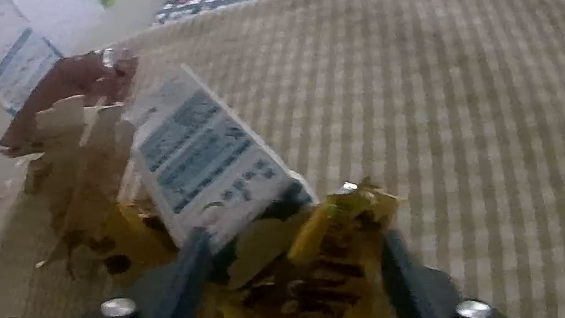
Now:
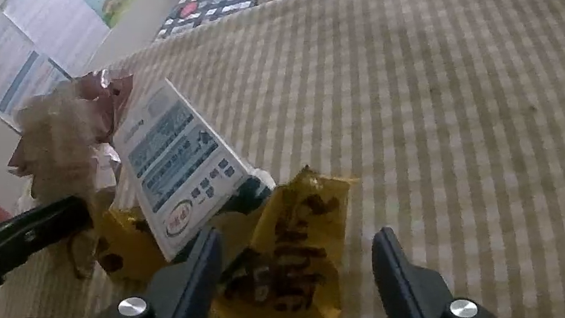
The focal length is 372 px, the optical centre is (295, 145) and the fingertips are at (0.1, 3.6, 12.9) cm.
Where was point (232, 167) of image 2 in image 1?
[271, 169]
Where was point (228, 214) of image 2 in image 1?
[264, 221]
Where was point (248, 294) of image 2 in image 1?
[271, 305]
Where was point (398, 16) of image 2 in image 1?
[432, 19]
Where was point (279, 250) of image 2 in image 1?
[315, 263]
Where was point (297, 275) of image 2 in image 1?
[327, 290]
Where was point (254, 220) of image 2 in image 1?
[293, 229]
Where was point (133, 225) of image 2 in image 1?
[143, 223]
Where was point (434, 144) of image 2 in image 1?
[472, 155]
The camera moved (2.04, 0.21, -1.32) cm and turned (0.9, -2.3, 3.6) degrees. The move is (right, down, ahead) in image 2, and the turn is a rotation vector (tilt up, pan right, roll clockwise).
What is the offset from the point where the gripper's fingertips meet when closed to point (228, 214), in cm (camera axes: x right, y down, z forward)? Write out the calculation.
Same point in image 1: (264, 221)
Lens distortion: small
Without the rotation = (264, 221) rotated by (-0.9, 2.3, -3.6) degrees = (284, 228)
Parallax in x = 284 - 228 = 56 px
Pixels from centre = 284 - 295 = -11 px
Depth = (focal length * move right - pixels from centre * move ahead) / parallax = (372 * 2.04 - (-11) * (-1.32)) / 56 = (758.88 - 14.52) / 56 = 744.36 / 56 = 13.3 cm
Right of the camera = (x - centre x) * depth / focal length = (228 - 295) * 13.3 / 372 = -2.4 cm
Down from the camera = (y - centre y) * depth / focal length = (214 - 145) * 13.3 / 372 = 2.5 cm
From the fingertips = (right, down, depth) - fingertips = (-2.4, 2.5, 13.3) - (0.1, 3.6, 12.9) = (-2.5, -1.1, 0.4) cm
Between the fingers? maybe
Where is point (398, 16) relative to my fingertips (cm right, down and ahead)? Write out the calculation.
Same point in image 1: (432, 19)
Lens distortion: too large to triangulate
Estimated depth: about 21.1 cm
Right of the camera: about 6.3 cm
Down from the camera: about -7.9 cm
From the fingertips = (right, down, depth) - fingertips = (6.3, -7.9, 21.1) - (0.1, 3.6, 12.9) = (6.2, -11.5, 8.2) cm
Between the fingers? no
